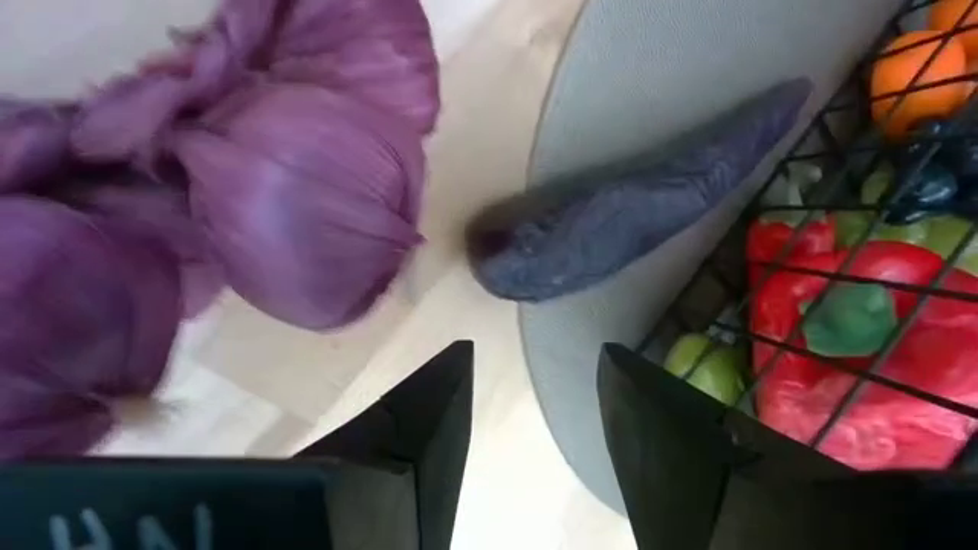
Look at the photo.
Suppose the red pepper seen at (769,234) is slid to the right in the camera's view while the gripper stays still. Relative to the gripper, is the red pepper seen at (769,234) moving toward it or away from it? away from it
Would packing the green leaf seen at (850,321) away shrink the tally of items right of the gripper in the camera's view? yes
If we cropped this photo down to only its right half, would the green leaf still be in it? yes
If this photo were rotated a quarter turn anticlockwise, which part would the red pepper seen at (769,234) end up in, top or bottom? top
